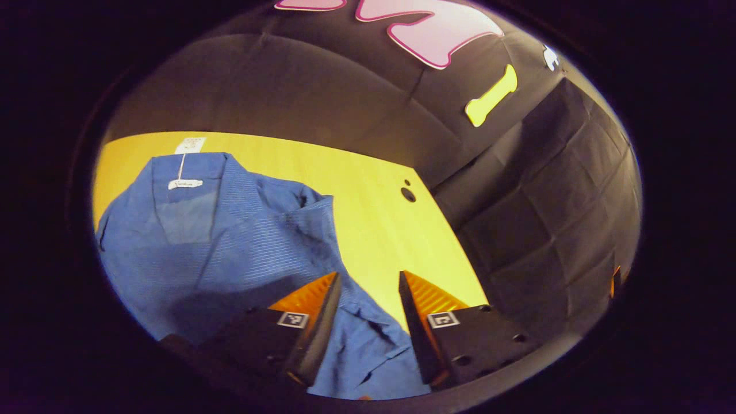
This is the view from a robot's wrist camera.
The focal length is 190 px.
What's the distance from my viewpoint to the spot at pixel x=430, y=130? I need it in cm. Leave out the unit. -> 37.8
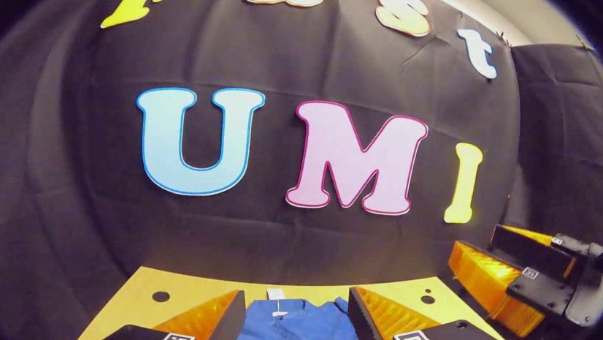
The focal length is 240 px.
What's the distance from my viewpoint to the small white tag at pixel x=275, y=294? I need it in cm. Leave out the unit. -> 61.0
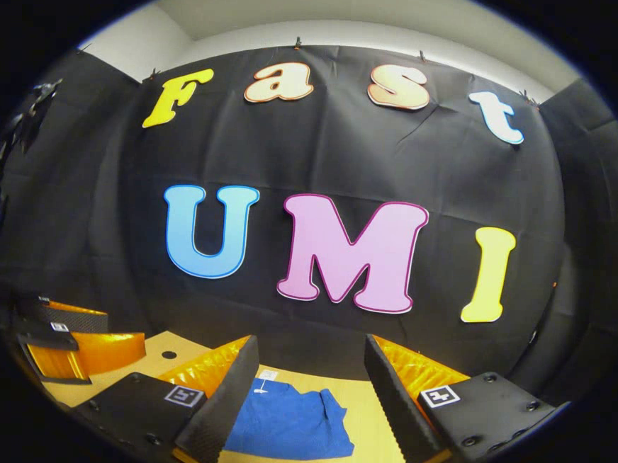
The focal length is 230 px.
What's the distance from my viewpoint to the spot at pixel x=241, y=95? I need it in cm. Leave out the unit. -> 60.4
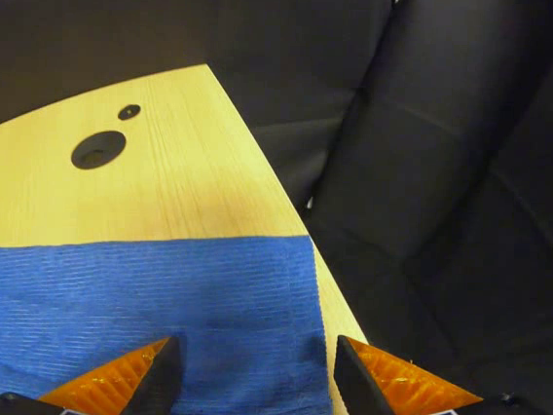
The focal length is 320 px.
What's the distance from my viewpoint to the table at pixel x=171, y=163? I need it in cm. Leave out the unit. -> 23.5
